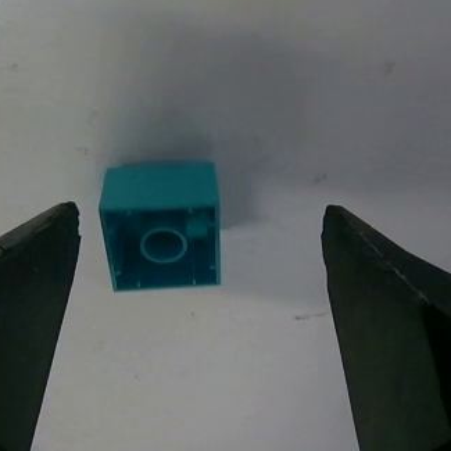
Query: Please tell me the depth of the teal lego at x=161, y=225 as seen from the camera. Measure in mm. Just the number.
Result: 148
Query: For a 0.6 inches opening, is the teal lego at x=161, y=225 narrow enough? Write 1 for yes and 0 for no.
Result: 0
